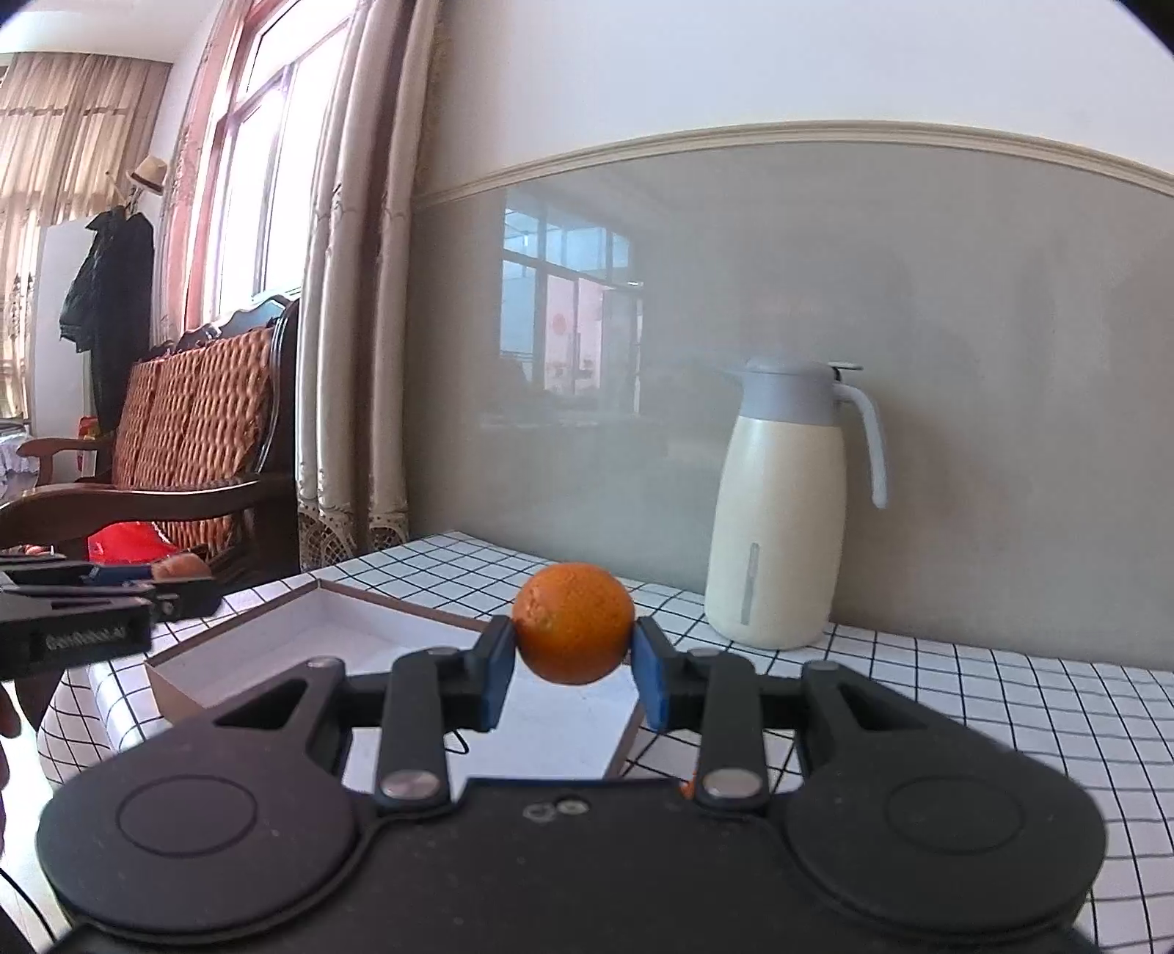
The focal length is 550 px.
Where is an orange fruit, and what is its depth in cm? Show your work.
Location: (572, 614)
Endpoints: (573, 563), (573, 684)
Apparent size = 684 - 563 = 121 px
True size ≈ 3.2 cm
Depth = focal length × true size / apparent size = 550 × 3.2 / 121 = 14.5 cm
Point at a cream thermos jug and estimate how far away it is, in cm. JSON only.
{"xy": [776, 544], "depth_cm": 47.7}
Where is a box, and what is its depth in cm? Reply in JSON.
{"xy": [556, 730], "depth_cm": 36.7}
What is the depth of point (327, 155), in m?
0.725
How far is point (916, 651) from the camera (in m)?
0.475
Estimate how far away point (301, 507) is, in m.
0.837
